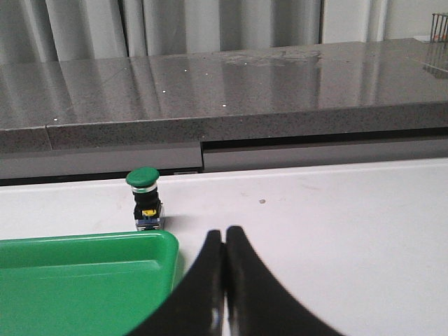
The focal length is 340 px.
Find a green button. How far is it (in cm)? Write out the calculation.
Location: (143, 176)
Edge pixels: (126, 180), (159, 174)
Size in the image = √((159 - 126)² + (180 - 174)²) = 34 px
Real size ≈ 3.8 cm
Depth = focal length × real size / size in the image = 340 × 3.8 / 34 = 38.0 cm
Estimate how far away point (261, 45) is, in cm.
108.9
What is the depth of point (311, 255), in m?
0.379
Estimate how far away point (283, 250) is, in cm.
38.7
